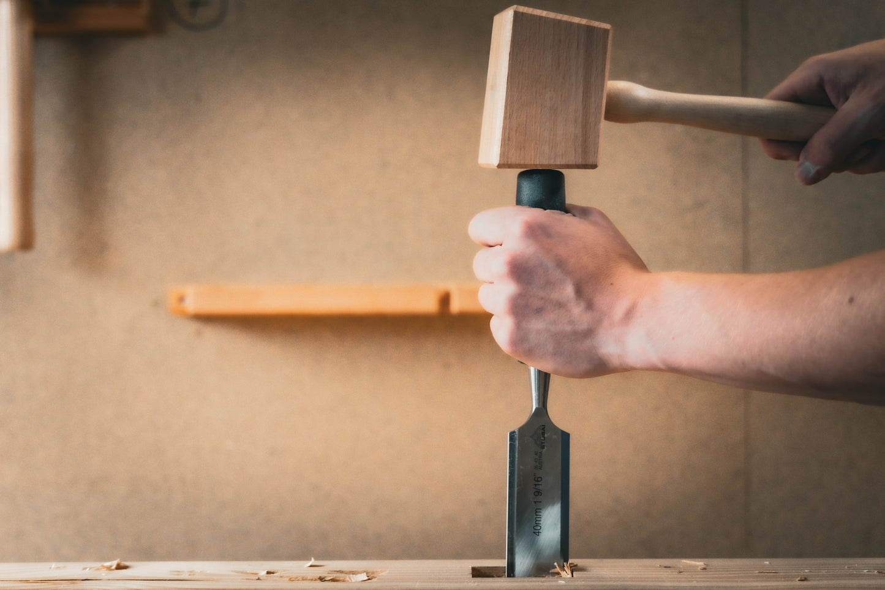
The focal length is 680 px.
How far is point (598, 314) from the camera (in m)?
0.414
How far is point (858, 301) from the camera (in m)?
0.328
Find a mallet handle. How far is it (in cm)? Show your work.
Position in the image: (713, 113)
Endpoints: (606, 100), (828, 119)
Size in the image = √((828 − 606)² + (119 − 100)²) = 223 px
Real size ≈ 13.9 cm
Distance from the camera = focal length × real size / size in the image = 680 × 13.9 / 223 = 42.4 cm
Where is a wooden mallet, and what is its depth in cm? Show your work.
Position in the image: (578, 97)
Endpoints: (487, 83), (822, 123)
Size in the image = √((822 − 487)² + (123 − 83)²) = 337 px
Real size ≈ 19.9 cm
Distance from the camera = focal length × real size / size in the image = 680 × 19.9 / 337 = 40.2 cm
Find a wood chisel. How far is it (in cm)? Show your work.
Position in the image: (536, 443)
Endpoints: (536, 574), (543, 170)
Size in the image = √((543 − 536)² + (574 − 170)²) = 404 px
Real size ≈ 26.3 cm
Distance from the camera = focal length × real size / size in the image = 680 × 26.3 / 404 = 44.3 cm
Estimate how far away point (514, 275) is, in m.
0.431
